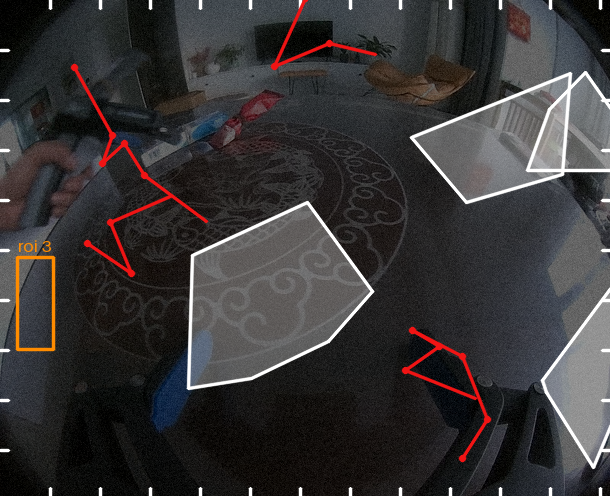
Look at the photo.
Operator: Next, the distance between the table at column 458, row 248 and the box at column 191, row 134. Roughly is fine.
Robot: ~35cm
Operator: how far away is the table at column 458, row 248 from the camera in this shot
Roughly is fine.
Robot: ~15cm
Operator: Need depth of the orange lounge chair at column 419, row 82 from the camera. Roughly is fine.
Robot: ~114cm
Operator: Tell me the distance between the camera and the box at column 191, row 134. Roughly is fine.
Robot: ~27cm
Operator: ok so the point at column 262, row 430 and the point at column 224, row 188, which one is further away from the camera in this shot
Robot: the point at column 224, row 188
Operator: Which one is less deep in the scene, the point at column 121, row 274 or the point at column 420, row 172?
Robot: the point at column 121, row 274
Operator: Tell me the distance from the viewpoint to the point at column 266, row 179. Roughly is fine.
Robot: ~21cm
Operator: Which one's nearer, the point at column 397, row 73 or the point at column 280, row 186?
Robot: the point at column 280, row 186
